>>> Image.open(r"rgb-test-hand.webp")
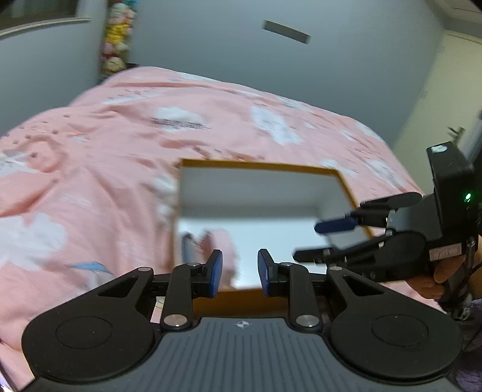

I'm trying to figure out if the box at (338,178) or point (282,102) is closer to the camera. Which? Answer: The box at (338,178).
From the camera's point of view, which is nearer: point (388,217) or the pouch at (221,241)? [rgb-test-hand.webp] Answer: Point (388,217) is closest.
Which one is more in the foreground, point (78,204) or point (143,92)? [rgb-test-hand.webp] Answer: Point (78,204), I think.
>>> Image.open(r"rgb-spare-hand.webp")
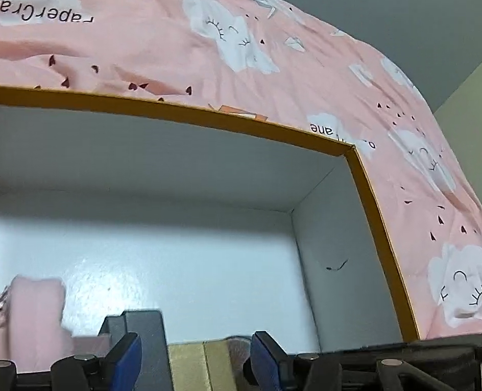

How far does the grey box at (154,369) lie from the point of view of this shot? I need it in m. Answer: 0.192 meters, roughly.
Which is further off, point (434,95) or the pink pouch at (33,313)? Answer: Point (434,95) lies farther out.
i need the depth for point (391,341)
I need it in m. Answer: Looks like 0.263 meters.
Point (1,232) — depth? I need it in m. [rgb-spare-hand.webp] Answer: 0.260 meters from the camera.
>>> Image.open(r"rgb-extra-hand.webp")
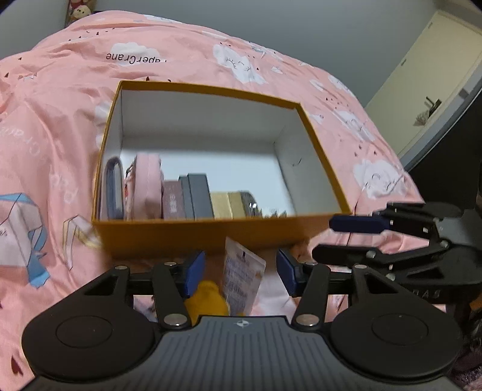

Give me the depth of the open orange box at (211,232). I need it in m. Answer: It's 0.219 meters away.
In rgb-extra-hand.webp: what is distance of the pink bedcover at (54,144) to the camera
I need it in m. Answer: The depth is 0.223 meters.
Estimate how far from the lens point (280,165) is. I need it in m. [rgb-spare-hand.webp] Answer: Its depth is about 0.337 meters.
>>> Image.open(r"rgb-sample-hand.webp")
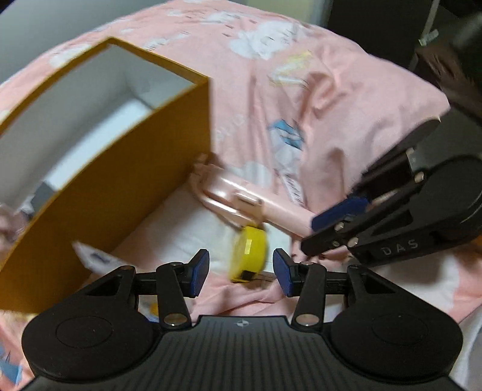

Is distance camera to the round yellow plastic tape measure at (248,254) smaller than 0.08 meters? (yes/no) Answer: No.
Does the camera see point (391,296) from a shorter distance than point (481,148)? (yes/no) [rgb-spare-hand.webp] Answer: Yes.
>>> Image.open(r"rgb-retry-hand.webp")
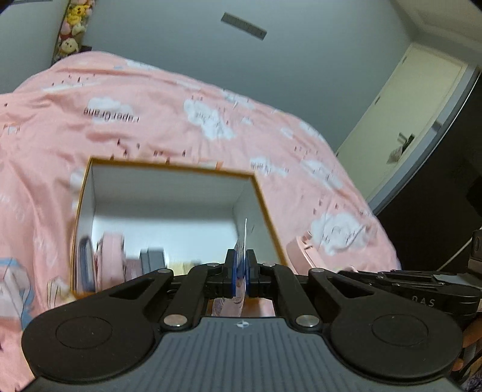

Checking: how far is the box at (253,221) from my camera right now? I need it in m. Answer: It's about 0.419 meters away.
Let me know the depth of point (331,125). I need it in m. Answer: 2.346 meters from the camera.
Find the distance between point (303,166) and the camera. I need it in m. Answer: 0.944 meters, roughly.
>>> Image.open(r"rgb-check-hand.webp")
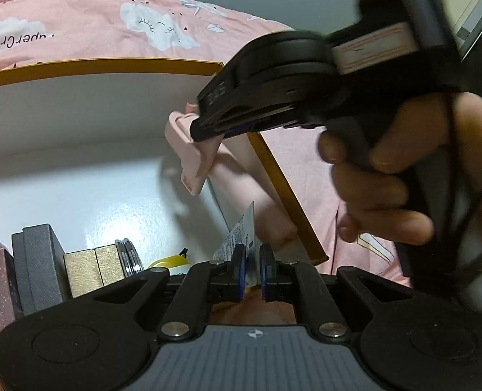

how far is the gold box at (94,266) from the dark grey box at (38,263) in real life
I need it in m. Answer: About 0.043 meters.
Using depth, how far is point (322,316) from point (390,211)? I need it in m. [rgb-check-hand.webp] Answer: That's roughly 0.070 meters.
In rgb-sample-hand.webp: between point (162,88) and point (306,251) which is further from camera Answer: Point (162,88) is further.
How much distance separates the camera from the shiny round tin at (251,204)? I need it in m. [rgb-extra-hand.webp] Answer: 0.287 meters or so.
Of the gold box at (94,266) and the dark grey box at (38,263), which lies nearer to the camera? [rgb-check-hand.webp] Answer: The nearer one is the dark grey box.
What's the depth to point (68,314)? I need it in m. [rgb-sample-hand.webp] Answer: Somewhere near 0.048 meters.
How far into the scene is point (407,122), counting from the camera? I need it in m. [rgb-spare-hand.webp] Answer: Somewhere near 0.965 meters.
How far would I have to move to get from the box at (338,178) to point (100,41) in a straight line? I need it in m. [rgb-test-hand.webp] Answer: They're about 2.198 meters apart.
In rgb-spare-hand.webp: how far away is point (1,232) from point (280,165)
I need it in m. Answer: Straight line: 0.243 meters.
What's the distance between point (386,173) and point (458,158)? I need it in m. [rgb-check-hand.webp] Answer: roughly 0.036 meters
